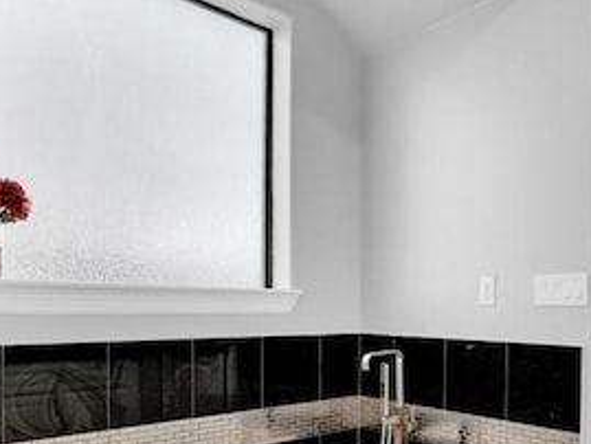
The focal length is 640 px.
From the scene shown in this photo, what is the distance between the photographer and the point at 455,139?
8.12ft

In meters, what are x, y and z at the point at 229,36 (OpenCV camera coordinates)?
(-0.24, -0.72, 2.70)

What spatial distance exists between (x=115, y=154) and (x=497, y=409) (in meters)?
1.62

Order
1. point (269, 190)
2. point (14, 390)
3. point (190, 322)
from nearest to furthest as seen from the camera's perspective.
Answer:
1. point (14, 390)
2. point (190, 322)
3. point (269, 190)

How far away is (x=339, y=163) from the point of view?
283 centimetres

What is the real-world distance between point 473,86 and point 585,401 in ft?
4.01

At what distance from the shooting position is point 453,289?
242 centimetres

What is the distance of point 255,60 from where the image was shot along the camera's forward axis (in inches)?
109

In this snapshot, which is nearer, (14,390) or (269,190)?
(14,390)

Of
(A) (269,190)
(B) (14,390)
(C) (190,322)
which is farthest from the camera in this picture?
(A) (269,190)

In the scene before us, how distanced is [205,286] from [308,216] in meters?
0.58

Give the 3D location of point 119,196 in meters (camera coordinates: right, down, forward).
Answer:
(-0.59, -0.07, 2.37)

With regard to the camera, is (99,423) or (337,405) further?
(337,405)

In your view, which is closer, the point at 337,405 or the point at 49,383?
the point at 49,383

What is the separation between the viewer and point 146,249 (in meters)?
2.41

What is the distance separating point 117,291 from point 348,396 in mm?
1129

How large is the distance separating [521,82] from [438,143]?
0.42 meters

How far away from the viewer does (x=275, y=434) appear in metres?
2.48

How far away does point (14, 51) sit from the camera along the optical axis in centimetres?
220

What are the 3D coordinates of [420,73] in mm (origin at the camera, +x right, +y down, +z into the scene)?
(525, -597, 2658)

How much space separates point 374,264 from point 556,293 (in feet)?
2.95

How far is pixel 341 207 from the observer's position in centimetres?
282

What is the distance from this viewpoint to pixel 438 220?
99.2 inches
